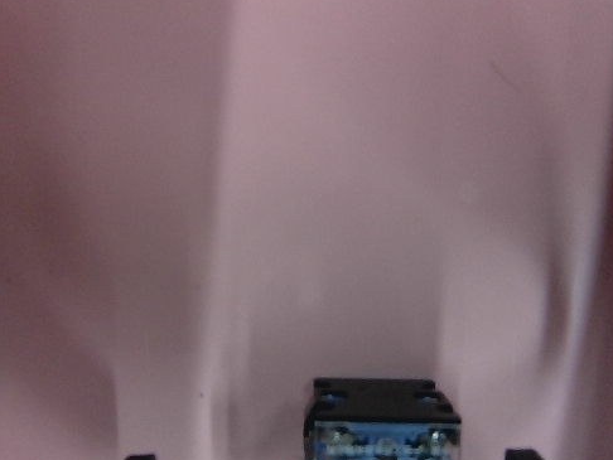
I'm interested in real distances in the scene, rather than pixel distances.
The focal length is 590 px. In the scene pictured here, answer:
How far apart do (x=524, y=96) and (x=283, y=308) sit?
0.08 meters

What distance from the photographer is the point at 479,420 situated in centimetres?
15.6

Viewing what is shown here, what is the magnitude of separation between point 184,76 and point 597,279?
0.382 ft

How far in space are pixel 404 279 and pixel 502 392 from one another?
0.133ft

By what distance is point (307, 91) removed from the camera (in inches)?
5.81

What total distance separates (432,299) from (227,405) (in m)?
0.06

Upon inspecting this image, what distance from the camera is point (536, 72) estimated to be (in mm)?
147

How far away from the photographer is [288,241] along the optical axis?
0.496 ft

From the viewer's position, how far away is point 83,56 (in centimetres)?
14.4

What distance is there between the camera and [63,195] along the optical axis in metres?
0.15

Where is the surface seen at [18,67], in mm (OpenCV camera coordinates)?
(-71, -40, 144)

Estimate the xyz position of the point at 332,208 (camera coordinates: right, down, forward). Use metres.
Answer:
(0.007, -0.005, 0.151)

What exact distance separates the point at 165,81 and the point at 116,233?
0.04m

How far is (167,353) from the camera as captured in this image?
15.3 cm

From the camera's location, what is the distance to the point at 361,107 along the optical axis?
14.8 centimetres

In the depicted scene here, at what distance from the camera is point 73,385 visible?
0.15 meters

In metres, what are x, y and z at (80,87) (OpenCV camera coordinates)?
(-0.056, -0.035, 0.145)

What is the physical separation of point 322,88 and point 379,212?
34mm
